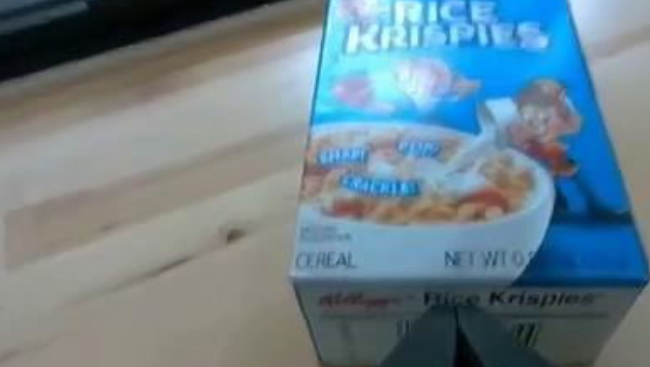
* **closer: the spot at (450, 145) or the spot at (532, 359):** the spot at (532, 359)
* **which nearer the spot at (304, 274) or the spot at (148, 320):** the spot at (304, 274)
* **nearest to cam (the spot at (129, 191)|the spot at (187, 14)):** the spot at (129, 191)
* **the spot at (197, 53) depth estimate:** 0.239 m
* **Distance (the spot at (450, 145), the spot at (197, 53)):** 0.154 m
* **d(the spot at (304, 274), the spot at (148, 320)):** 0.076 m
